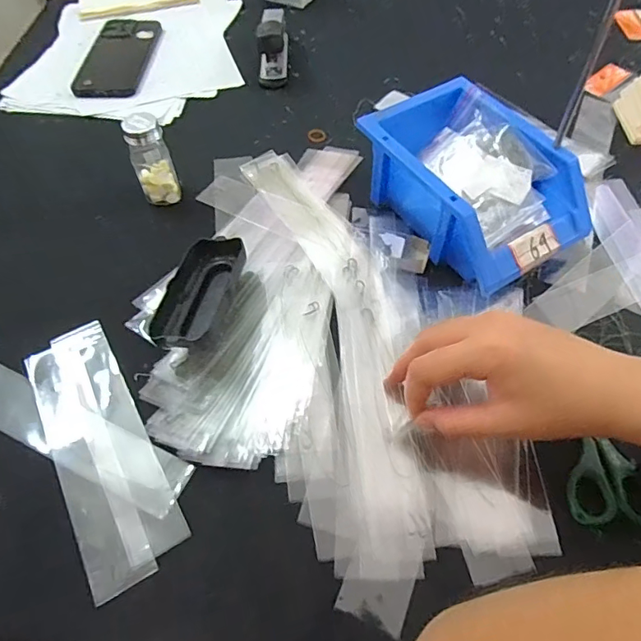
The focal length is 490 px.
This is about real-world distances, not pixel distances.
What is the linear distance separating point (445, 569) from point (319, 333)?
18.6 centimetres

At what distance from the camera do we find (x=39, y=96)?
559 millimetres

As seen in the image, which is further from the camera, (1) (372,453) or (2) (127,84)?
(2) (127,84)

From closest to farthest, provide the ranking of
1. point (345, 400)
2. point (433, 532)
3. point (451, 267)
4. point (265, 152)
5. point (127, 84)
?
point (433, 532), point (345, 400), point (451, 267), point (265, 152), point (127, 84)

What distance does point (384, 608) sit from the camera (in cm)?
29.0

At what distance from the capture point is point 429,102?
1.479 ft

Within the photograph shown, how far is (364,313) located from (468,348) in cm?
12.4

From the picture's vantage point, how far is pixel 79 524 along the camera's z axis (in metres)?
0.315

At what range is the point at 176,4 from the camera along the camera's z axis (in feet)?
2.233

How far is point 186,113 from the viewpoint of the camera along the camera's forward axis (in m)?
0.555

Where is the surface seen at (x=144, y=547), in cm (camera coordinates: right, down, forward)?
(-11.1, 14.3, 30.6)

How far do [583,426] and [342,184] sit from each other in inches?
12.30

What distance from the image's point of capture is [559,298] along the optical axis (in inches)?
16.27

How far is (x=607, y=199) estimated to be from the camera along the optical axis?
47.6 centimetres

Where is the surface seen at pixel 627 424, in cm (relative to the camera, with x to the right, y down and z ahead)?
(16.7, 5.6, 26.4)

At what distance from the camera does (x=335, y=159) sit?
1.649 feet

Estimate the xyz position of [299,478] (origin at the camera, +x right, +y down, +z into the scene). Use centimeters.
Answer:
(-1.4, 10.7, 32.9)

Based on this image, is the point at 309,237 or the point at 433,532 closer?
the point at 433,532

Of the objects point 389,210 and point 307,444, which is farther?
point 389,210

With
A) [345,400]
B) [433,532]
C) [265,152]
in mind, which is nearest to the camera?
[433,532]

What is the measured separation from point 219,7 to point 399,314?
21.65 inches

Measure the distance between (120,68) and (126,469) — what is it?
48.7 cm

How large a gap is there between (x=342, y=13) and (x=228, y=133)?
0.313 m
